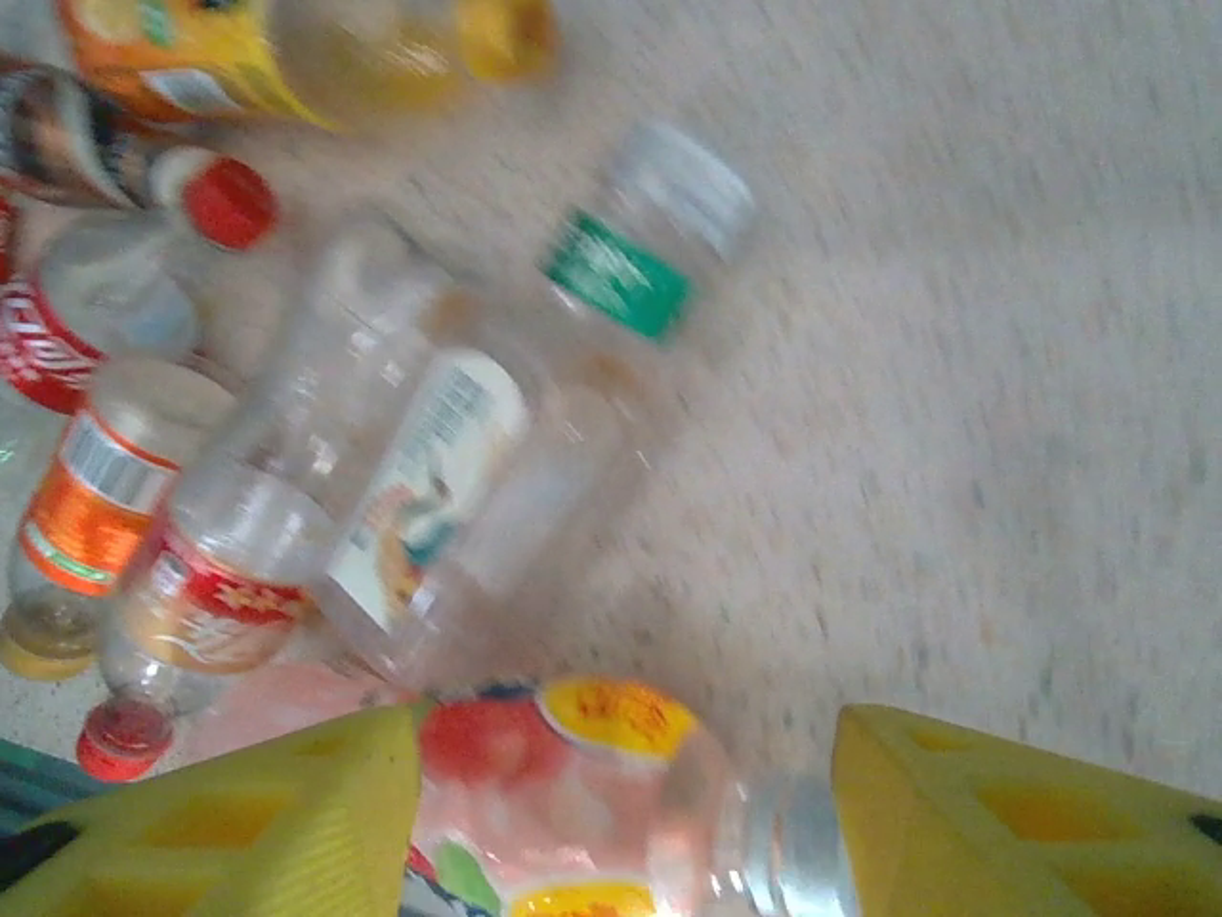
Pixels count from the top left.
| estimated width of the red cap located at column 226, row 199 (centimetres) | 3.0 |
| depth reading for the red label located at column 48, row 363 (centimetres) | 28.8 |
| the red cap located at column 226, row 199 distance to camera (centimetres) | 26.5 |
